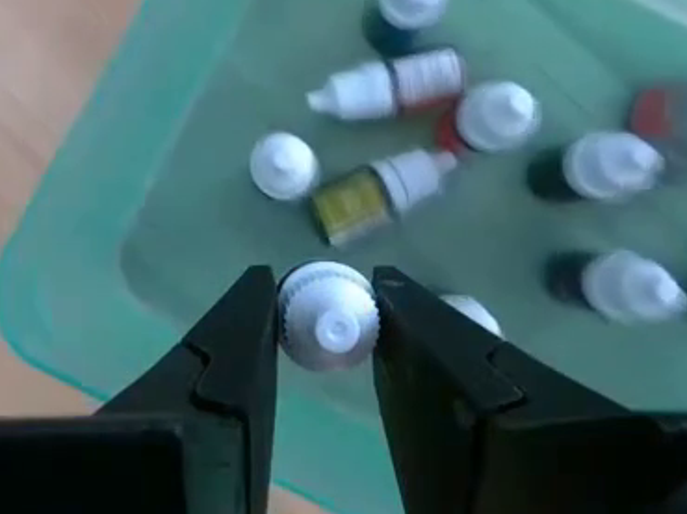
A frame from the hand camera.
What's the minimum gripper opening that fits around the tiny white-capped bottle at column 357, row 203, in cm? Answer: 1.8 cm
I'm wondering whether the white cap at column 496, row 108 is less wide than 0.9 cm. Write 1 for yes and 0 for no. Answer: 0
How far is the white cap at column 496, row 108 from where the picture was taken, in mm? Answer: 165 mm
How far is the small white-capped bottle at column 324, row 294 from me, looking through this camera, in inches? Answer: 3.6 in
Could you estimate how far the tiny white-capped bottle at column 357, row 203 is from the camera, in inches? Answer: 7.4 in
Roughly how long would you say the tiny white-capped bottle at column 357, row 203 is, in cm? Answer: 5.0 cm
